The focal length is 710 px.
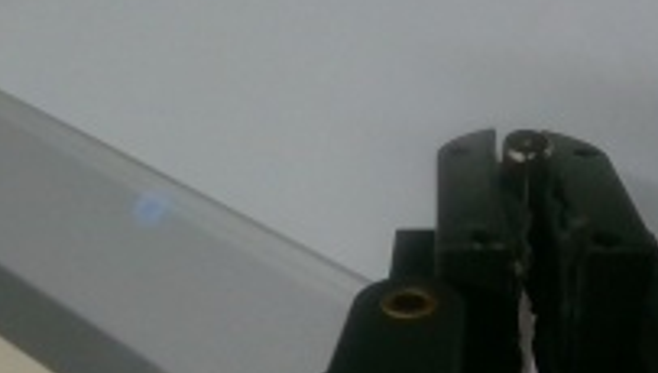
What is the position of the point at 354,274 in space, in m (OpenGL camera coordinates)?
(0.006, -0.020, -0.160)

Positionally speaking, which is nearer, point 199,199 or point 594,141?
point 594,141

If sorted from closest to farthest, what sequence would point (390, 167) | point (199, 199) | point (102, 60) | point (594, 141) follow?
point (594, 141) → point (390, 167) → point (199, 199) → point (102, 60)

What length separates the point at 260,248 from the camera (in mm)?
176

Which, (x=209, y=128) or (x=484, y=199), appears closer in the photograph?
(x=484, y=199)

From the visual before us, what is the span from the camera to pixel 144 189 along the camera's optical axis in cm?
20.3

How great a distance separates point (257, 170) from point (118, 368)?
0.187ft

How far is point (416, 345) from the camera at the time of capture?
67 mm

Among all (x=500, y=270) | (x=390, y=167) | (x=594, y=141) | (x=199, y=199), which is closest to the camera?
(x=500, y=270)

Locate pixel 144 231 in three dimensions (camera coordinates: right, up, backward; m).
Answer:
(-0.047, -0.012, -0.195)

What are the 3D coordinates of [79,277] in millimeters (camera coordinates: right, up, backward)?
(-63, -23, -197)

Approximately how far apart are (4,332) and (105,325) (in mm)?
32

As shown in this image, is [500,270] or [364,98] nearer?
[500,270]

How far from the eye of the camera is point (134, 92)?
0.227 m

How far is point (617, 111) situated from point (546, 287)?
8.1cm

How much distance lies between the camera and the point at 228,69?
0.702 ft

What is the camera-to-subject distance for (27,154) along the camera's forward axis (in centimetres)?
23.3

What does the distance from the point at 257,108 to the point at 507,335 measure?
0.134 metres

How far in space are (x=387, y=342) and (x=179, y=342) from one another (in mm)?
114

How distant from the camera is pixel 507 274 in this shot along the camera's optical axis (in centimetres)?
7.6

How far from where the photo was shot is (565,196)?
8.3cm

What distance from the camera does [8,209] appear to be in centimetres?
22.3

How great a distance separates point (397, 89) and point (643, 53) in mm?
62
